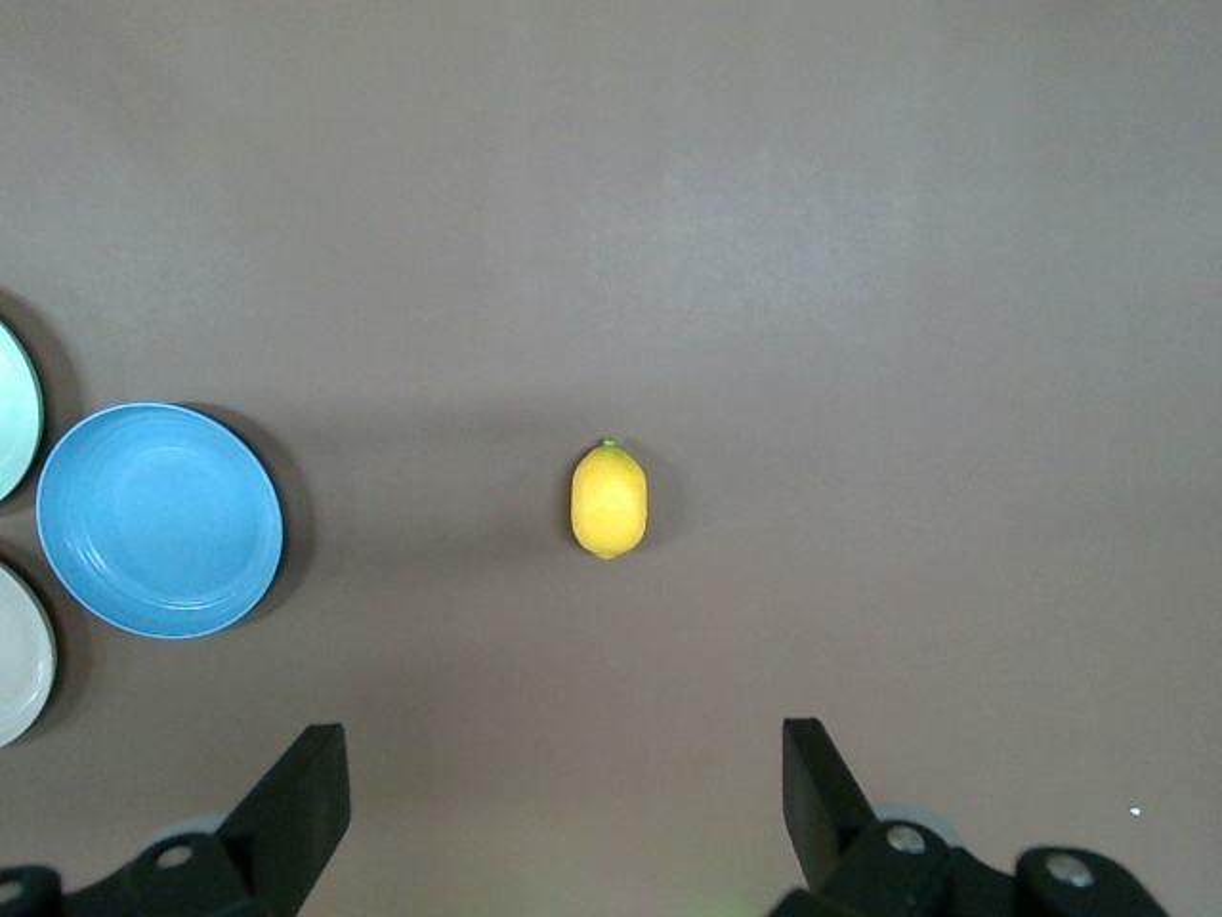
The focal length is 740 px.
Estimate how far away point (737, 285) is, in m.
0.580
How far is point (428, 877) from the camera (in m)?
0.688
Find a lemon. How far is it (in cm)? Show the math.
Location: (608, 478)
Opposite edges: (609, 440), (609, 558)
Apparent span = 558 − 440 = 118 px
True span ≈ 9.3 cm
Depth = focal length × true span / apparent span = 740 × 9.3 / 118 = 58.3 cm
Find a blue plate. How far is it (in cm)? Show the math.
Location: (159, 507)
Opposite edges: (37, 520), (281, 520)
Apparent span = 281 − 37 = 244 px
True span ≈ 19.8 cm
Depth = focal length × true span / apparent span = 740 × 19.8 / 244 = 60.0 cm
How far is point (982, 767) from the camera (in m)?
0.658
